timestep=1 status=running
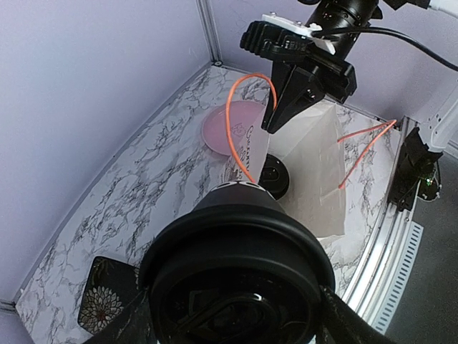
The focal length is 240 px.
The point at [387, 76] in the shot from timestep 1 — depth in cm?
55.6 cm
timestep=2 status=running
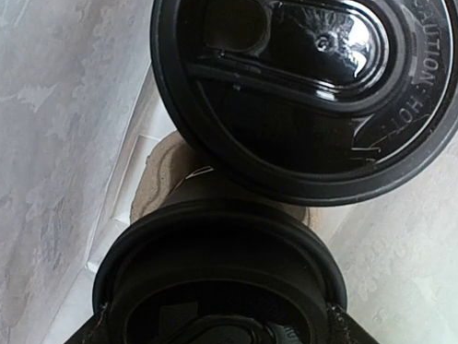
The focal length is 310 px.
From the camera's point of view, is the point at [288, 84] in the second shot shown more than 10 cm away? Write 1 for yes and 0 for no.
0
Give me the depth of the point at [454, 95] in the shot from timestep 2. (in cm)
7.3 cm
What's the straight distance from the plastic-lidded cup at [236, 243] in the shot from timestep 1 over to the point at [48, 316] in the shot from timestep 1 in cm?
73.5 cm
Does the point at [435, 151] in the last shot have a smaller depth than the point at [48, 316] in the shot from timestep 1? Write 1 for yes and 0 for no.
1
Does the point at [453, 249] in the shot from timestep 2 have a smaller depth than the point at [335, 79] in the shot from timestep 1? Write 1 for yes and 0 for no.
1
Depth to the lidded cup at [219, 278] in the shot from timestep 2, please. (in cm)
7.3 cm
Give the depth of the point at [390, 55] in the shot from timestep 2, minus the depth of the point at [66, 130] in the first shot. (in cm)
-46.0 cm
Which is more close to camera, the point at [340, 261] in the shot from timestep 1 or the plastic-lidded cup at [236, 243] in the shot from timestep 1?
the plastic-lidded cup at [236, 243] in the shot from timestep 1
